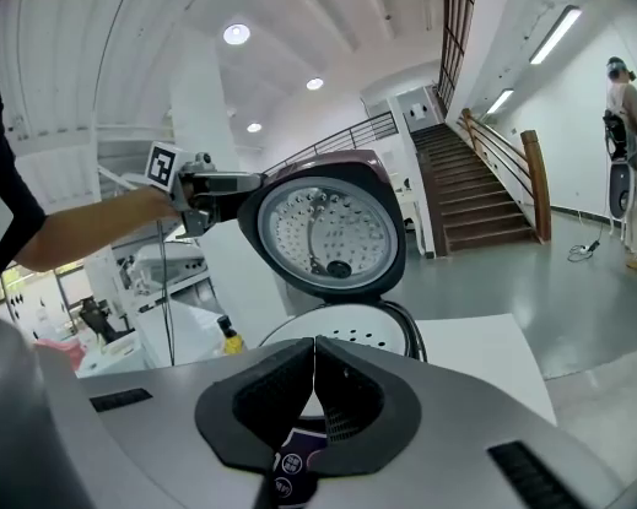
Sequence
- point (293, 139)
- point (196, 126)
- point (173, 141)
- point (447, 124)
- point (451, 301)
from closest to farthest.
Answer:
1. point (196, 126)
2. point (173, 141)
3. point (451, 301)
4. point (447, 124)
5. point (293, 139)

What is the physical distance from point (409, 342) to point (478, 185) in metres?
3.495

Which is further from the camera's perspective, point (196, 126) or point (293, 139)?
point (293, 139)

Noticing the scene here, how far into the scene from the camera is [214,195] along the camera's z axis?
0.813 feet

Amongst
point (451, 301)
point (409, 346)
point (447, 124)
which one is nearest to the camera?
point (409, 346)

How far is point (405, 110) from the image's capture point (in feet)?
18.700

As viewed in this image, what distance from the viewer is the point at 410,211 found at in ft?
7.521

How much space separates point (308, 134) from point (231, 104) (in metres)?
3.062

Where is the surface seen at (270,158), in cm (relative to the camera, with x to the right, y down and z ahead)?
(-207.7, -416.7, 734.5)

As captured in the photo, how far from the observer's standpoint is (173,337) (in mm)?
1086

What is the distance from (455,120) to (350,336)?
18.335 ft

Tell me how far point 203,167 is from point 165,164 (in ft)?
0.202

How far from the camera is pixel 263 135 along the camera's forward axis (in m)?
7.073

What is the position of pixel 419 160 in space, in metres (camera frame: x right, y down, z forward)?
(1.184, -1.100, 1.874)

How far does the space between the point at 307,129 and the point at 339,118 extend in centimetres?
132.2

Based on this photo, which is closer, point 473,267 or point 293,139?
point 473,267

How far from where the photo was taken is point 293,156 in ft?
22.774

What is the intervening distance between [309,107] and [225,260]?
760.3 cm

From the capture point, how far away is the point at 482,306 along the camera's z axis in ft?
3.575

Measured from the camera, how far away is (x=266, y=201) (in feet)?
0.890

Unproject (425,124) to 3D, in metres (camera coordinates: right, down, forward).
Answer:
(4.036, -4.852, 5.513)

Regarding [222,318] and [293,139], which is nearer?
[222,318]

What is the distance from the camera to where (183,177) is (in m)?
0.222
